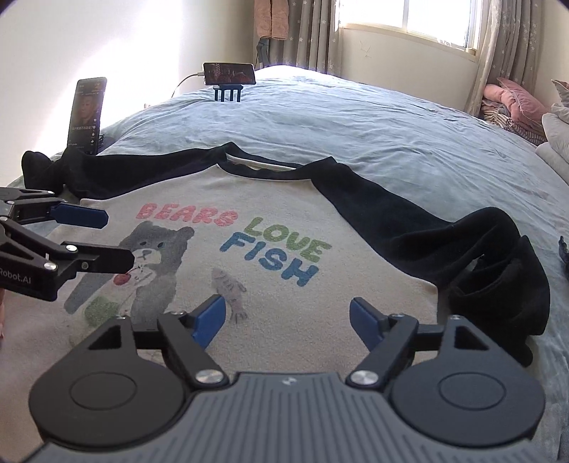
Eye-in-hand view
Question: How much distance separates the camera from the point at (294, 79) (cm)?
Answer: 107.0 cm

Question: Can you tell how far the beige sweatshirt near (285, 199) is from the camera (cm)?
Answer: 28.9 cm

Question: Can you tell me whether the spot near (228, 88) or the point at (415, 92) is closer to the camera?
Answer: The spot near (228, 88)

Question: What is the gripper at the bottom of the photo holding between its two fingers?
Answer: It isn't holding anything between its fingers.

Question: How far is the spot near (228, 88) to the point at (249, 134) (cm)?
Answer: 33.6 cm

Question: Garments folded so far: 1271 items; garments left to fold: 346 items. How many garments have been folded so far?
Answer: 1271 items

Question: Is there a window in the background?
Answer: Yes, there is.

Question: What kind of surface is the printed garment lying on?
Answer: It is lying on what looks like a bed with a pale blue-grey cover.

